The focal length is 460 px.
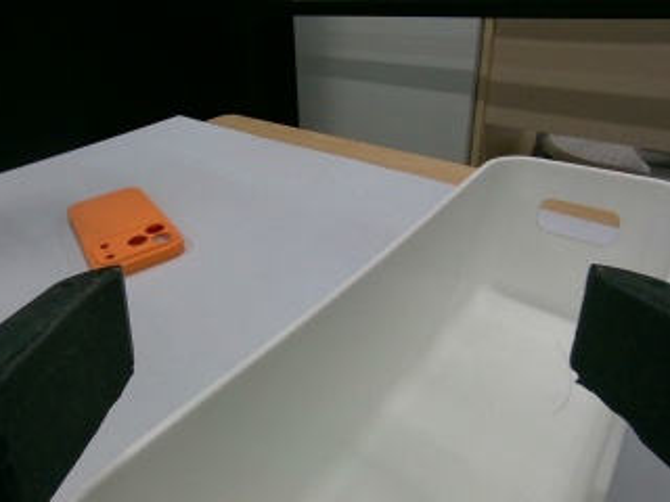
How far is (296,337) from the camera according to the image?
0.153 m

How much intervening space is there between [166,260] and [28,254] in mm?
134

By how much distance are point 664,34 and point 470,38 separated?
0.477 metres

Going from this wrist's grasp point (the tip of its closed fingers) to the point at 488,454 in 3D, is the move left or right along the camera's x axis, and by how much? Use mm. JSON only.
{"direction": "right", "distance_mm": 68}

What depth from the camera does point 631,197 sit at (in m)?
0.237

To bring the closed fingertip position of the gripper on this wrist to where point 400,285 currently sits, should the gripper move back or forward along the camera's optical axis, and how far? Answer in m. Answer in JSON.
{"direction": "forward", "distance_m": 0.095}

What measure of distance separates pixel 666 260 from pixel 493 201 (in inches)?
3.42

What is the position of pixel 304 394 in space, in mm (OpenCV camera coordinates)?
(-11, 53, 168)

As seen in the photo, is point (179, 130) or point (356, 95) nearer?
point (179, 130)

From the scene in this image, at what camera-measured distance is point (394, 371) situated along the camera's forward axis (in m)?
0.232

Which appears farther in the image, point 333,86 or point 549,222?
point 333,86

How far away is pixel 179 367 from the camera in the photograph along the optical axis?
265 mm

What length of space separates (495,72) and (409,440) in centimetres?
142.5

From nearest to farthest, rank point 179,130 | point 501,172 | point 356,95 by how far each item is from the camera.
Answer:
point 501,172 → point 179,130 → point 356,95

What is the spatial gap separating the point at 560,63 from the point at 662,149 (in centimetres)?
35.0

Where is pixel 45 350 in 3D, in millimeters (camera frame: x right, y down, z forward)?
(-42, 14, 63)

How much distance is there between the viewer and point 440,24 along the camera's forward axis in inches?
55.82

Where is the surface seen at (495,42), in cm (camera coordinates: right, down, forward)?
(47.3, -61.8, 137.0)

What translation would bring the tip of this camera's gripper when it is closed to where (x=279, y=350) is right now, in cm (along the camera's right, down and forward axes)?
(-2.1, 2.4, 3.5)

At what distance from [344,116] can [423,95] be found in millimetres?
352

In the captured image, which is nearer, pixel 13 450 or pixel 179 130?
pixel 13 450

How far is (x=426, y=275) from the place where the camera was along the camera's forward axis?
22.7 centimetres

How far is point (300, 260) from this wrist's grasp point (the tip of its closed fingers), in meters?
0.244

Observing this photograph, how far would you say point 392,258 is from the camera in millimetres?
192

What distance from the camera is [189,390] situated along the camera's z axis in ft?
0.823

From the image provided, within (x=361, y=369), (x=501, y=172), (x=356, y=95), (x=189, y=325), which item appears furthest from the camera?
(x=356, y=95)

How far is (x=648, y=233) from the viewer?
0.780 feet
